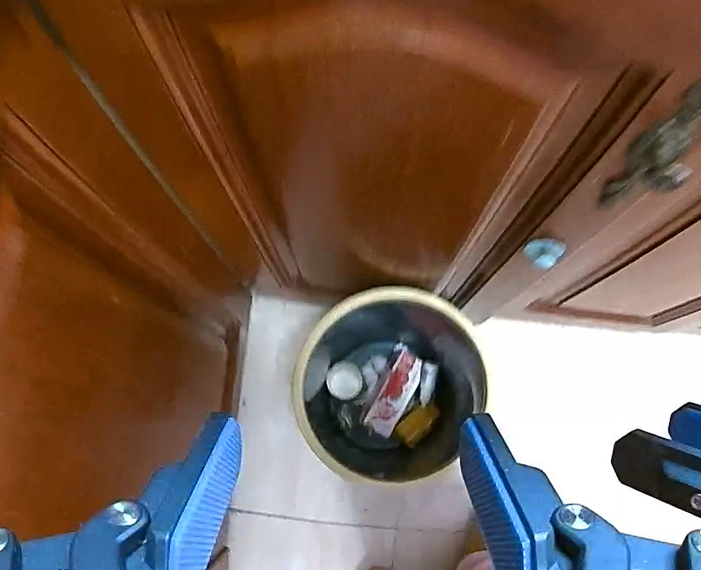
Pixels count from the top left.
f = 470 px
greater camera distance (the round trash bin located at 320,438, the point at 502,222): The round trash bin located at 320,438
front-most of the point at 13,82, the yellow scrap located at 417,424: The point at 13,82
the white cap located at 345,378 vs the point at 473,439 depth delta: 63 cm
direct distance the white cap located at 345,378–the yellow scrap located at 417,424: 13 cm
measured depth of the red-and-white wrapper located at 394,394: 72 cm
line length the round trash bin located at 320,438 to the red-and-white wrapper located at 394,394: 19 cm
